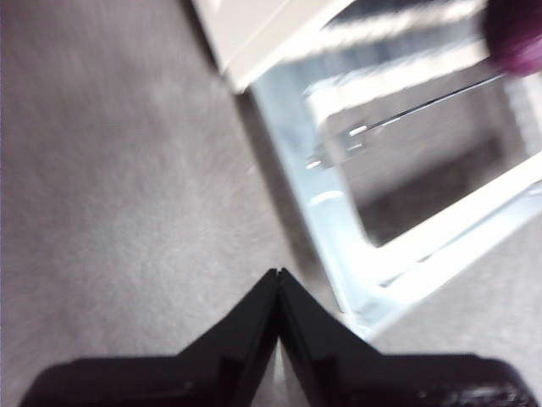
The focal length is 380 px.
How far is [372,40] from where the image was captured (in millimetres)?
255

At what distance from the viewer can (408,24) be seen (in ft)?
0.89

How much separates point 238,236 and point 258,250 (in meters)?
0.02

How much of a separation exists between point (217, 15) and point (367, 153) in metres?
0.15

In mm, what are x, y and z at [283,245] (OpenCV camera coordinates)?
(4, 28, 260)

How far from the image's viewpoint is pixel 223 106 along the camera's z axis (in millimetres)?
246

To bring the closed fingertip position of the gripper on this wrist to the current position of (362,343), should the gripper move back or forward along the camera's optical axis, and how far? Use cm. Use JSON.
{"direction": "back", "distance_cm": 4.1}

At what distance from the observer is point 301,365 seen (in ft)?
0.28

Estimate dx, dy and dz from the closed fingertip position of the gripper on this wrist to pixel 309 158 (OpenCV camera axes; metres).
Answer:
(0.018, -0.056, 0.098)

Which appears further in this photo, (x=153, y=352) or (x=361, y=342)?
(x=153, y=352)

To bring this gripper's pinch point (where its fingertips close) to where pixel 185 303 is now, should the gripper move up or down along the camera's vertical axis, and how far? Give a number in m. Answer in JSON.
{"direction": "down", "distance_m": 0.030}

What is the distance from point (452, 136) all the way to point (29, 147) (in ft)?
1.04

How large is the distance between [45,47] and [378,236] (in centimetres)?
24.7

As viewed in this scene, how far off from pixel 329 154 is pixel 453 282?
0.19 m

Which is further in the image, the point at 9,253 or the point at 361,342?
the point at 9,253

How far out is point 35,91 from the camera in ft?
0.66

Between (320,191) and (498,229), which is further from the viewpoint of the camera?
(498,229)

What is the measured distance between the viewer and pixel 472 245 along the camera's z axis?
27.5cm

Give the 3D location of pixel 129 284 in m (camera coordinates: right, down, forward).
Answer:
(-0.083, 0.045, 0.215)

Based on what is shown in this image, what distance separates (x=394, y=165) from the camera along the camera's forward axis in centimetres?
31.0

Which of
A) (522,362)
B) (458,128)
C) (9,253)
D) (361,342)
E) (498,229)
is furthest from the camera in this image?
(522,362)

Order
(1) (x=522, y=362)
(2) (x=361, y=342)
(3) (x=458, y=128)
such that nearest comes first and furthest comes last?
(2) (x=361, y=342), (3) (x=458, y=128), (1) (x=522, y=362)

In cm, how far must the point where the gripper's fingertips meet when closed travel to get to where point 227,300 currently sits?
12.5

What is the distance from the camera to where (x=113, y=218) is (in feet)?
0.70

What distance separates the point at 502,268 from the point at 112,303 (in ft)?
1.12

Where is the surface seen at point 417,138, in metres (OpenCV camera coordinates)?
(0.118, -0.055, 0.323)

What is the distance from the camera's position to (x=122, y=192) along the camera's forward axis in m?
0.22
